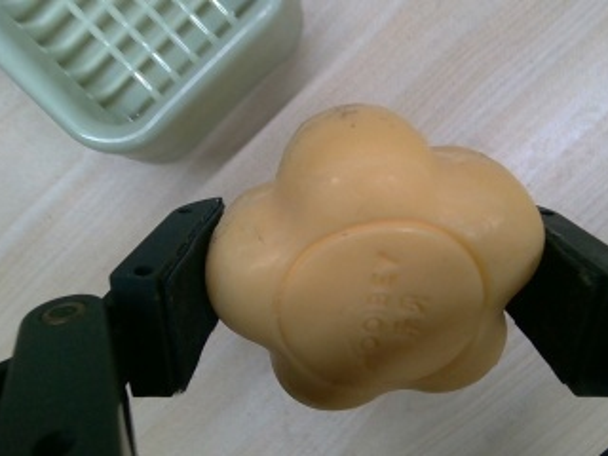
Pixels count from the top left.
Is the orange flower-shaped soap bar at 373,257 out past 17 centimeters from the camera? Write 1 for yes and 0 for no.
0
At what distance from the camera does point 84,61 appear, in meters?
Maybe 0.139 meters.
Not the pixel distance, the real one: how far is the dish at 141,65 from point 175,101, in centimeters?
Roughly 2.9 centimeters in a straight line.
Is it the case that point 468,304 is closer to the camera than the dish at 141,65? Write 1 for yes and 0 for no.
1
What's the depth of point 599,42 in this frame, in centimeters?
Looks like 14.5 centimeters.
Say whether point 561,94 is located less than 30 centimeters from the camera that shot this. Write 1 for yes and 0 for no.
1
